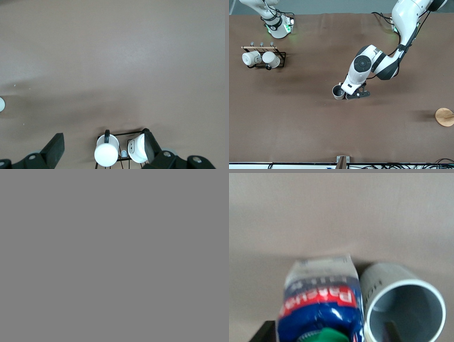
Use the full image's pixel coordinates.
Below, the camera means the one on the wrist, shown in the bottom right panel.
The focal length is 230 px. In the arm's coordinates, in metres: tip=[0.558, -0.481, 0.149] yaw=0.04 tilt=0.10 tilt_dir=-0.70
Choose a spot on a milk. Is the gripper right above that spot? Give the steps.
Milk: pixel (321, 315)
Going straight down, the gripper lands at: (329, 338)
Error right in the image ≈ -0.004 m
Error up in the image ≈ 0.022 m
Image right, in the arm's axes = (cos(yaw), sin(yaw)) = (cos(0.04), sin(0.04)) = (0.999, 0.040)
Image up, in the arm's axes = (-sin(yaw), cos(yaw)) = (-0.040, 0.999)
Move = error right × image right + error up × image up = -0.004 × (0.999, 0.040) + 0.022 × (-0.040, 0.999) = (-0.005, 0.022) m
Goal = tip + move = (0.558, -0.481) + (-0.005, 0.022) = (0.553, -0.459) m
Distance to move = √((-0.005)² + 0.022²) = 0.023 m
Lined up (within 0.02 m)? 0.023 ≥ 0.02, so no
